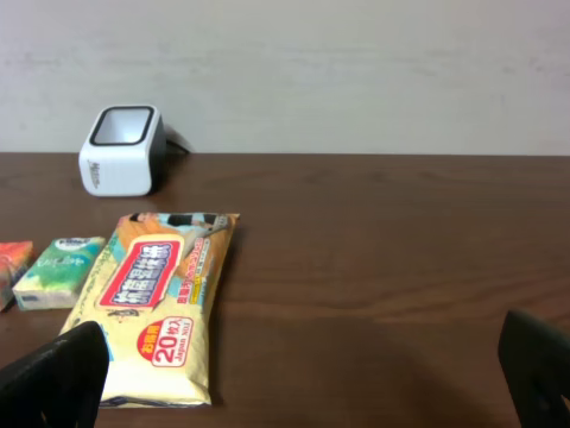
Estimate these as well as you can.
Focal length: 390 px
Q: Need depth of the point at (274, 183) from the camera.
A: 52.5 centimeters.
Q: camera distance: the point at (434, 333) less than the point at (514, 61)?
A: Yep.
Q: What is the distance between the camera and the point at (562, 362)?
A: 7.2 centimeters.
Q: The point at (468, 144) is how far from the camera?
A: 58.8 centimeters.
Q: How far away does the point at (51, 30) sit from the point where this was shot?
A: 54.3 centimeters.
